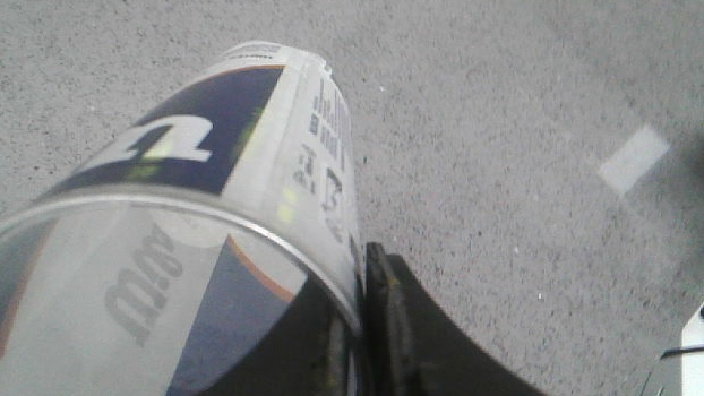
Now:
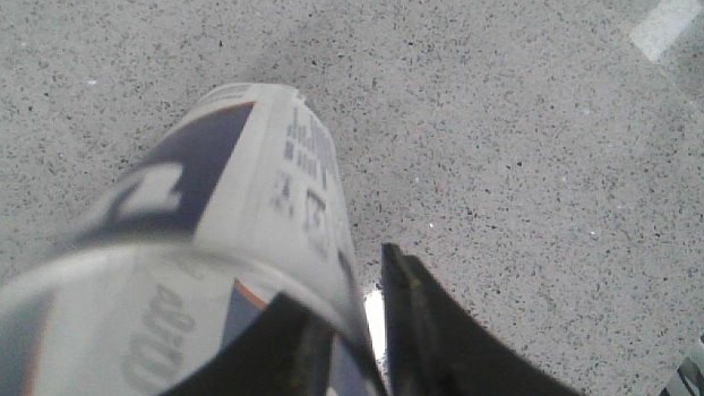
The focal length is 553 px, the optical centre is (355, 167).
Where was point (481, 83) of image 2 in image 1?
[451, 168]
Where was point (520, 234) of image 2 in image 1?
[478, 291]
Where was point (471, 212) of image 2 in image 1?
[438, 269]
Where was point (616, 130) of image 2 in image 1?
[559, 214]
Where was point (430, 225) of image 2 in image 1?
hidden
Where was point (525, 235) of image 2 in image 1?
[483, 293]
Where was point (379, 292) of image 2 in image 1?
hidden
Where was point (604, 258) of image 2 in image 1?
[550, 317]
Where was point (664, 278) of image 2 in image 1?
[601, 339]
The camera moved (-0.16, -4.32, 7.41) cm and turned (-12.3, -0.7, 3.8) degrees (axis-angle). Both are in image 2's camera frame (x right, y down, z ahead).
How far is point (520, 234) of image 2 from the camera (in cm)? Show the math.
In image 1: (478, 291)
Lens distortion: small
Without the rotation = (478, 291) rotated by (12.3, 0.7, -3.8) degrees = (486, 162)
Shift in y = 162 − 234 = -72 px
Pixels from centre = 162 − 167 = -5 px
Depth = (focal length × move down − pixels from centre × move ahead) ÷ shift = (553 × (-4.32) − (-5) × 7.41) ÷ (-72) = (-2388.96 − (-37.05)) ÷ (-72) = -2351.91 ÷ (-72) = 32.7 cm
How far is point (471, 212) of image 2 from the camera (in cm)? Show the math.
In image 1: (438, 269)
Lens distortion: small
Without the rotation = (438, 269) rotated by (12.3, 0.7, -3.8) degrees = (446, 143)
Shift in y = 143 − 212 = -69 px
Pixels from centre = 143 − 167 = -24 px
Depth = (focal length × move down − pixels from centre × move ahead) ÷ shift = (553 × (-4.32) − (-24) × 7.41) ÷ (-69) = (-2388.96 − (-177.84)) ÷ (-69) = -2211.12 ÷ (-69) = 32.0 cm
